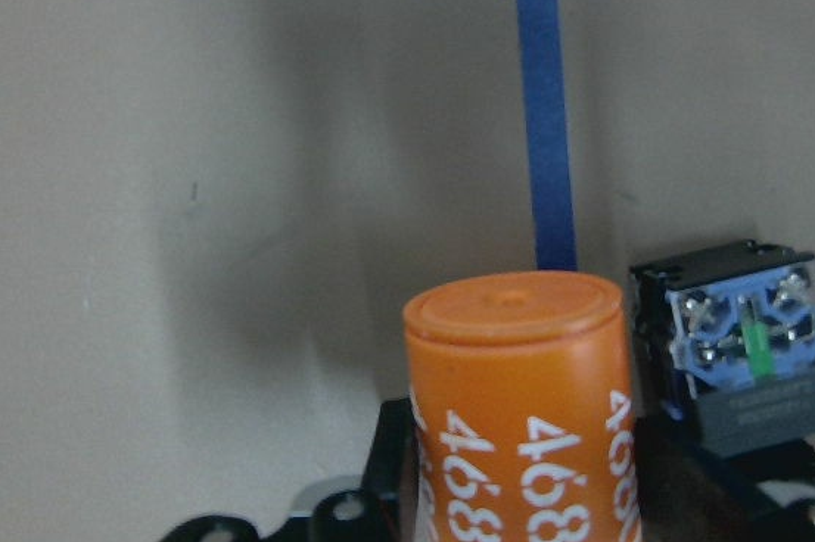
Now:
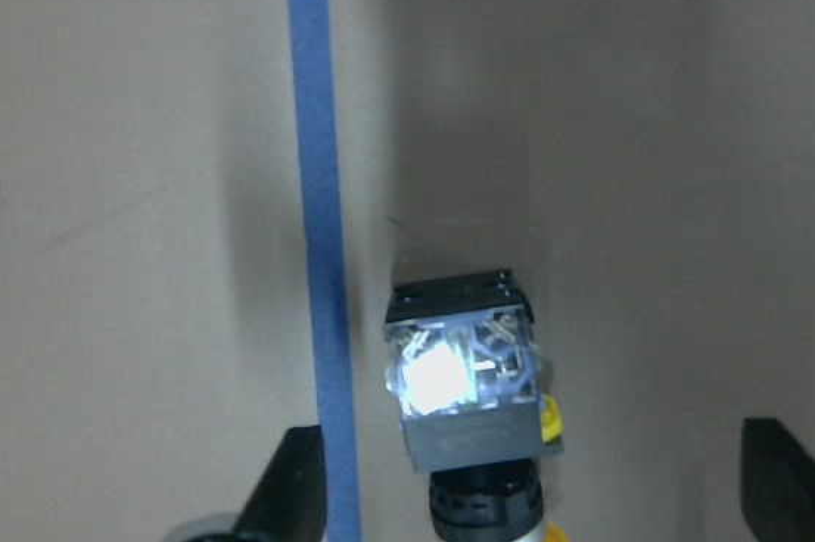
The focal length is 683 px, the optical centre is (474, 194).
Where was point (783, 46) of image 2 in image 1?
out of view
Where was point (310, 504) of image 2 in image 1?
on the gripper
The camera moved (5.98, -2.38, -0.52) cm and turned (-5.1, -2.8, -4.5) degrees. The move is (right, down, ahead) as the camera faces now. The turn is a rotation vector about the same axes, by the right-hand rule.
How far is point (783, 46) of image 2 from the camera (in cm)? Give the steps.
Match in image 1: out of view, so can't triangulate
Depth by eye: about 16.6 cm
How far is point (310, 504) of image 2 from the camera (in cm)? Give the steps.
Match in image 1: it moves with the camera, so can't triangulate
Depth by eye: about 13.3 cm
